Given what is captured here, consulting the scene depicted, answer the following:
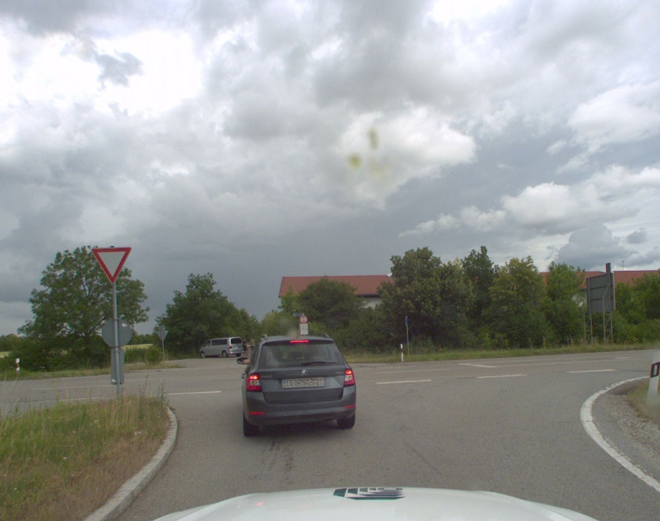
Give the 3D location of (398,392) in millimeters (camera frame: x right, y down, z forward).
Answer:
(1653, 3089, 9684)

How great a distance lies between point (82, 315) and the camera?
31.4 m

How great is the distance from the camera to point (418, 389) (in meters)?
10.0

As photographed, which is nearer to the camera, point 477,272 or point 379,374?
point 379,374

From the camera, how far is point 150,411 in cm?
741

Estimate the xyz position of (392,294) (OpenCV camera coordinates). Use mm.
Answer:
(5247, 2836, 34787)

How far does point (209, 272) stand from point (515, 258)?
32411 mm

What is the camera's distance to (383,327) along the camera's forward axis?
32.6 metres

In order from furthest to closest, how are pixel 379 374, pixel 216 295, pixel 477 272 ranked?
pixel 216 295, pixel 477 272, pixel 379 374

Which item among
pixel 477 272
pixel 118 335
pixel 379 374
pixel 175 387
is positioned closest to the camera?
pixel 175 387

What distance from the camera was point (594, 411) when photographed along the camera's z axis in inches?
257

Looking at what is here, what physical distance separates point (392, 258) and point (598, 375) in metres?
23.2

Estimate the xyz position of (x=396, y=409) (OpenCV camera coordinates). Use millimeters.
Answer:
(1257, 2757, 7603)

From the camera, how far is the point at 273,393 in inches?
216

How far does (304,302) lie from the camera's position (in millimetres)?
39723

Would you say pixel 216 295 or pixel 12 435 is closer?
pixel 12 435

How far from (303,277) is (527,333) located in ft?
118

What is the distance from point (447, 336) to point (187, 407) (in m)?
30.6

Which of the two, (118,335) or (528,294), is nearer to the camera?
(118,335)

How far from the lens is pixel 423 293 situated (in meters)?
31.0

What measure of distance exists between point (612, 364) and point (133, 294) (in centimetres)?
3040

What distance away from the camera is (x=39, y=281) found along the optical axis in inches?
1194

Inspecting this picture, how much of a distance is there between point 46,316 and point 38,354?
130 inches
